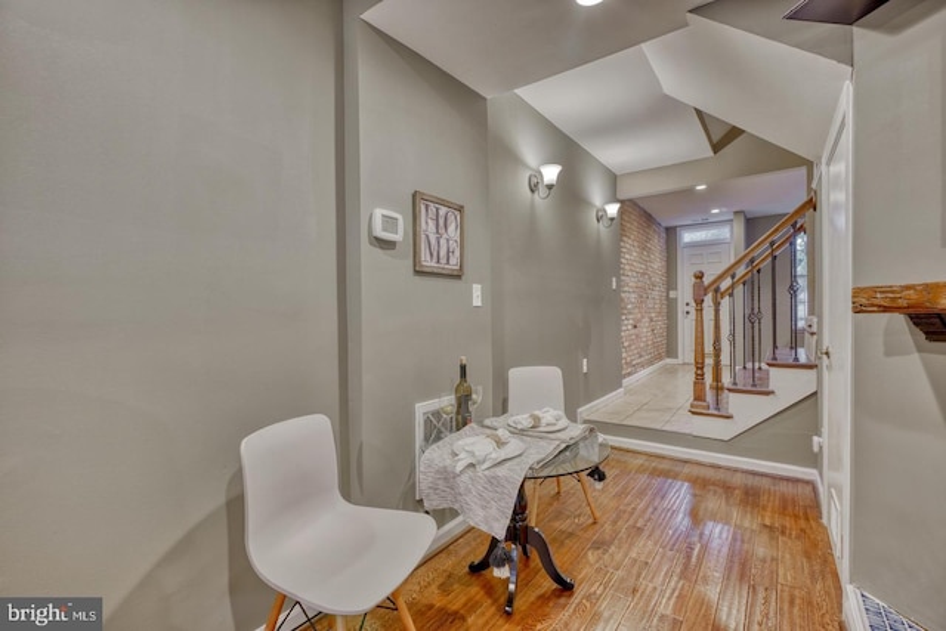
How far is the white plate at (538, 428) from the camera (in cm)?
188.4
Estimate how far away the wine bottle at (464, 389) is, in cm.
210.5
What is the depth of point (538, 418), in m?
1.940
